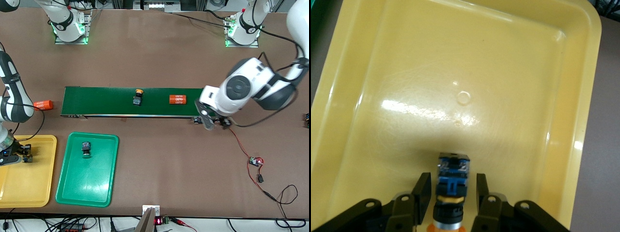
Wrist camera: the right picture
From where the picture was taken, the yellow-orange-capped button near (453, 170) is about 6.7 inches away.
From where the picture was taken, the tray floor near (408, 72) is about 8.0 inches away.
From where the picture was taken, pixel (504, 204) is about 4.7 inches away.
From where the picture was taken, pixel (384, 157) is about 7.6 inches away.
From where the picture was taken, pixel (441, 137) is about 8.0 inches away.
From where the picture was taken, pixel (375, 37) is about 7.9 inches away.
